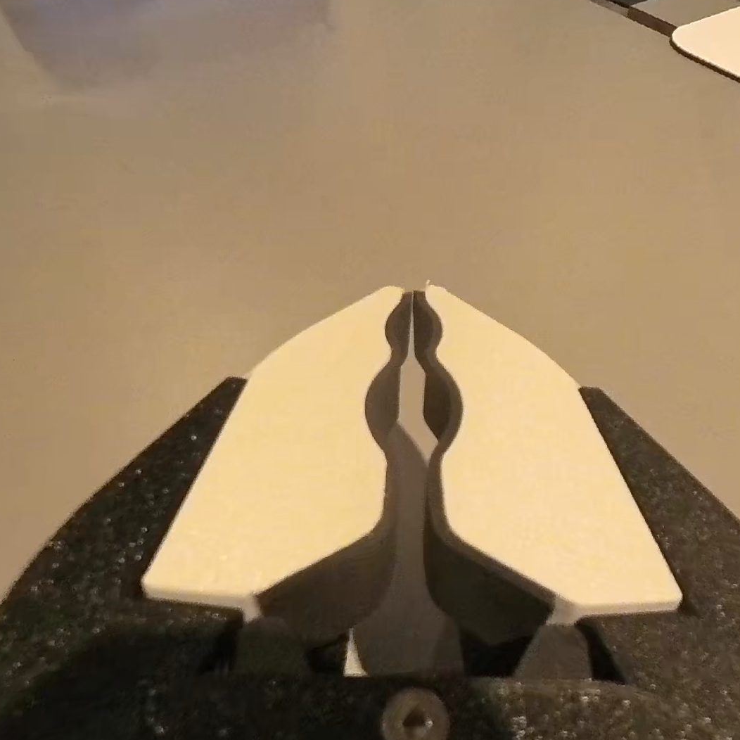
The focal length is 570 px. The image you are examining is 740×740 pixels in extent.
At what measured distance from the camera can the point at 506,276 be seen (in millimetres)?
243

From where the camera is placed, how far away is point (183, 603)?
0.216 ft

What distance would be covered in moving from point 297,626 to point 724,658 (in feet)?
0.15

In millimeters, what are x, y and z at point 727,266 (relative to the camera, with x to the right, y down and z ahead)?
(164, -49, 242)

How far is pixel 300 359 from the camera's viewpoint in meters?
0.10

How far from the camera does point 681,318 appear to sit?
0.23 m

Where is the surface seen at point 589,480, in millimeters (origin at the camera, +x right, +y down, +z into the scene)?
(30, 14, 75)

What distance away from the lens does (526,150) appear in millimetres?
298

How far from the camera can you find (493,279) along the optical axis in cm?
24.2

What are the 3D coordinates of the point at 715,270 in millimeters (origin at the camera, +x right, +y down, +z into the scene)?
(157, -46, 240)

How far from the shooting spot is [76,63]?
1.202ft

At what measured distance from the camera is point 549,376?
0.304 ft

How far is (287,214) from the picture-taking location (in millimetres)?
272
